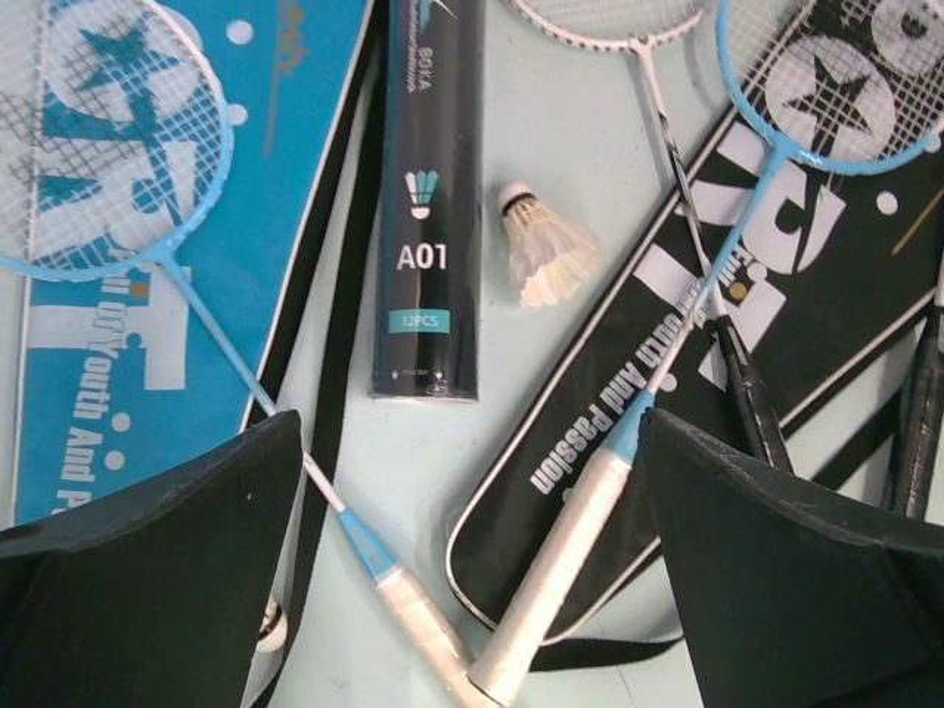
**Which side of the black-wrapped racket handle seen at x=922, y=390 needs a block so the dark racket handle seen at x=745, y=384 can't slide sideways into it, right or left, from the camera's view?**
Left

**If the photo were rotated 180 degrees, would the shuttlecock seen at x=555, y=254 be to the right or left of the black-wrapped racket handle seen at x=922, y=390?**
Right

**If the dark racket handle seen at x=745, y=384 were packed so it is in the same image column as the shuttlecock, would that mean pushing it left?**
Yes

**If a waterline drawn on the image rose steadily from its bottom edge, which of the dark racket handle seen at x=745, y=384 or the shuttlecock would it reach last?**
The shuttlecock

